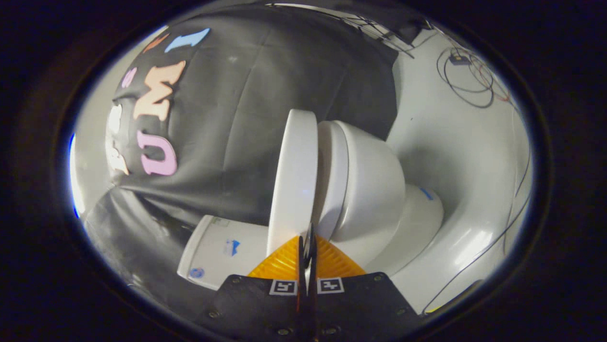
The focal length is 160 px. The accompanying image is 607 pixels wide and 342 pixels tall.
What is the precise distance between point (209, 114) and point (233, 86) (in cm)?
17.8

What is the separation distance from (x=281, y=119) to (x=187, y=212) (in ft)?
2.559

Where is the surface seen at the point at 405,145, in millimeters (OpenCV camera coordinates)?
(415, -122, 538)

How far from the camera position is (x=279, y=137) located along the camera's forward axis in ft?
2.100

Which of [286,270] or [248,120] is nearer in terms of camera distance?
[286,270]

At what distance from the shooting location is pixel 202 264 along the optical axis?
0.294 meters

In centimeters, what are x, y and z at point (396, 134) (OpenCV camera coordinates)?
(42.2, -19.3, 61.2)

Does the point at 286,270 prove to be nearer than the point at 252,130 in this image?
Yes

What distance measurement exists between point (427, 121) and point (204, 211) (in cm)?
118.1

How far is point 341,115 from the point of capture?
0.606 metres

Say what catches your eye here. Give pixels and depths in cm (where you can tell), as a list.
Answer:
- seat [333,180]
- white lid [293,180]
- glossy white floor [466,156]
- tank [226,250]: 37.5 cm

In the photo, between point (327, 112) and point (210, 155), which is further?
point (210, 155)

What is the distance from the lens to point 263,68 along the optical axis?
0.485 metres

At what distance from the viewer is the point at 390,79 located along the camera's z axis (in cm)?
55.5

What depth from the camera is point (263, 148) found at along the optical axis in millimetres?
658

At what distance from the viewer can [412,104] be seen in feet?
1.698

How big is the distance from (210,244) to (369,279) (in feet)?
1.606

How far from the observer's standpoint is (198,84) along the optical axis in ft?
1.598
